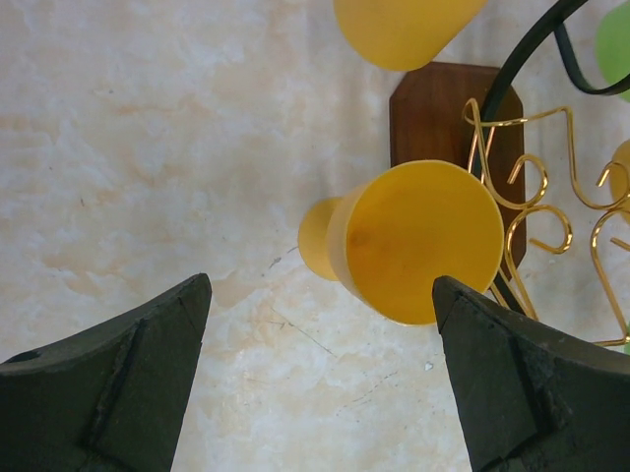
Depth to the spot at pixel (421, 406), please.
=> Around 363 mm.
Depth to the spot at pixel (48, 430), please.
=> Around 64 mm.
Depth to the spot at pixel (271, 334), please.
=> Around 333 mm.
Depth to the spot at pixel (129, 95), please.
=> Around 308 mm.
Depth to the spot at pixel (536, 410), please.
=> Around 78 mm.
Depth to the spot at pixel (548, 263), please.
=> Around 392 mm.
